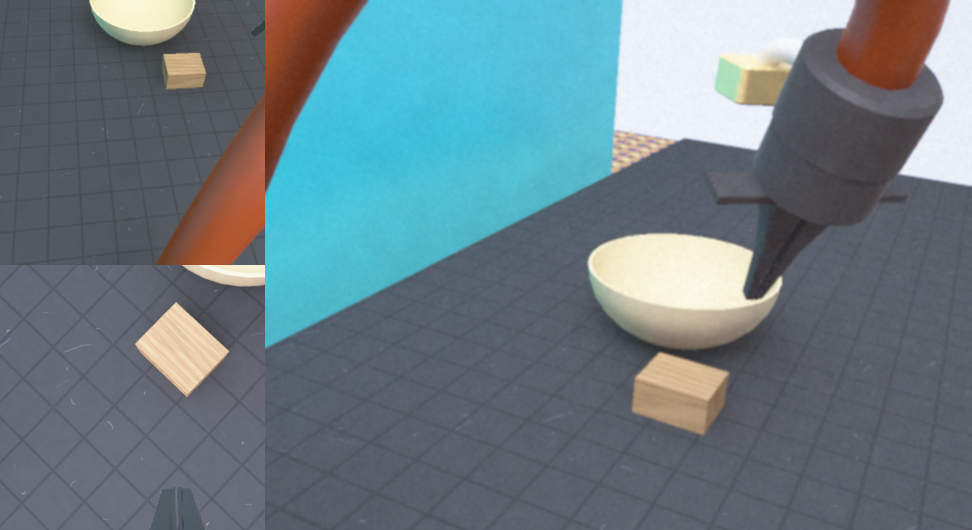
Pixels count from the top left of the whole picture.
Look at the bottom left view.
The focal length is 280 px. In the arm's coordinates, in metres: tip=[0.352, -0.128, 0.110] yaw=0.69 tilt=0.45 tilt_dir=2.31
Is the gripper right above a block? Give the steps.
Block: at (181, 349)
Where the gripper would land: (180, 452)
Offset right in the picture ≈ 0.003 m
Offset up in the picture ≈ 0.088 m
Picture right, in the arm's axes = (cos(yaw), sin(yaw)) = (cos(0.69), sin(0.69)) = (0.771, 0.637)
Picture up, in the arm's axes = (-sin(yaw), cos(yaw)) = (-0.637, 0.771)
Move = offset right * picture right + offset up * picture up = 0.003 * (0.771, 0.637) + 0.088 * (-0.637, 0.771) = (-0.054, 0.070) m
New position = tip + move = (0.352, -0.128) + (-0.054, 0.070) = (0.298, -0.058) m
Distance to move = sqrt((-0.054)^2 + 0.070^2) = 0.088 m
Lined up (within 0.02 m)? 0.088 >= 0.02, so no
